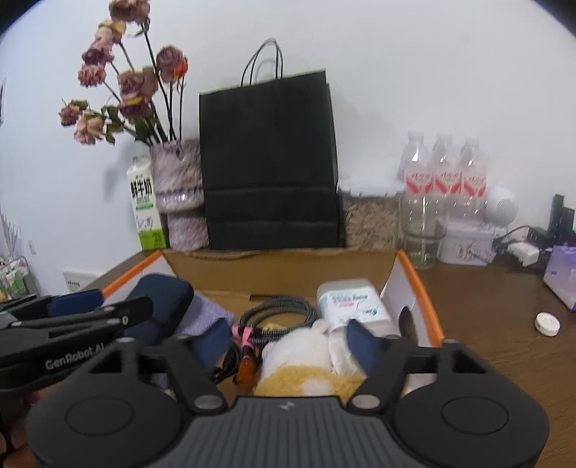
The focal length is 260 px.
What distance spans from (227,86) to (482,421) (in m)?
0.647

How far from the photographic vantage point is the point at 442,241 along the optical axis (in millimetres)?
399

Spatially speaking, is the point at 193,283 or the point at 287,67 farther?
the point at 287,67

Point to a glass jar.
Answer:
(423, 238)

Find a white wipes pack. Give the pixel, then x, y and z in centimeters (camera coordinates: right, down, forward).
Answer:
(355,302), at (6.5, 4.2, 25.4)

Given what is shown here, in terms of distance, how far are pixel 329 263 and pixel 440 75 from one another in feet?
1.517

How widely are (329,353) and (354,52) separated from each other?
1.789 ft

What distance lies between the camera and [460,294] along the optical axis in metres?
0.318

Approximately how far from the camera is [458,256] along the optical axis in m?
0.399

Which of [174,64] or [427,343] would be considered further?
[174,64]

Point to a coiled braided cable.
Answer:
[279,313]

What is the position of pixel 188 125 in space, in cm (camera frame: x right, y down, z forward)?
(-24.0, -32.2, 55.0)

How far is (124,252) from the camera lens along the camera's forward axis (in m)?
0.775

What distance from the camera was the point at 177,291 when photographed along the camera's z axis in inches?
10.33

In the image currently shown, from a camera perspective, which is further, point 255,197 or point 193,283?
point 255,197

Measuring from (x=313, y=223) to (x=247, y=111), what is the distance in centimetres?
23.6

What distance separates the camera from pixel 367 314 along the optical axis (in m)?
0.237

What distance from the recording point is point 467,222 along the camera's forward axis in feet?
1.351

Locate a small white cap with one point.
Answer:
(546,324)

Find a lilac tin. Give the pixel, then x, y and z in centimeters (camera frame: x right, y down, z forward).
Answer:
[468, 243], at (30.9, -2.9, 38.5)

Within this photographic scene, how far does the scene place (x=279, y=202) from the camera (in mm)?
466

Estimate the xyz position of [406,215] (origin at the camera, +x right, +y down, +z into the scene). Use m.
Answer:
(0.201, -0.077, 0.424)
